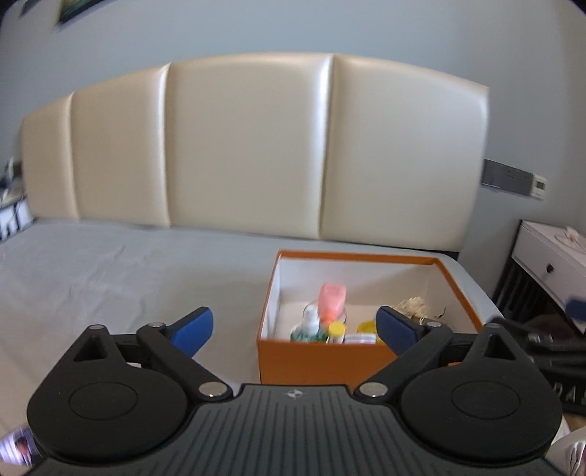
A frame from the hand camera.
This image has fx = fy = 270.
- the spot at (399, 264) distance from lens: 456 millimeters
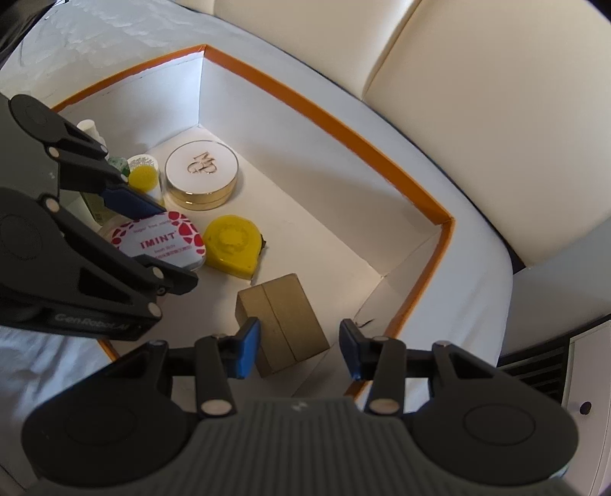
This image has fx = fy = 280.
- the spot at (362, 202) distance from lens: 219 millimeters
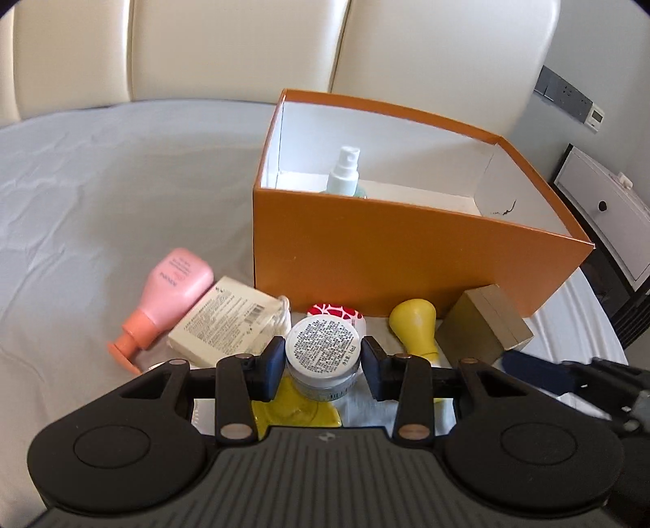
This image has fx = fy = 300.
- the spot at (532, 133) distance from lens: 636 millimeters
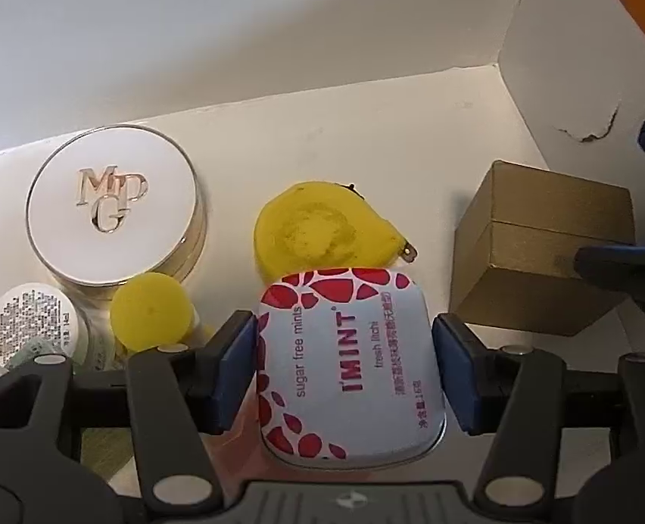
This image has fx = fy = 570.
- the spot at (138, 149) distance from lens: 225 millimeters
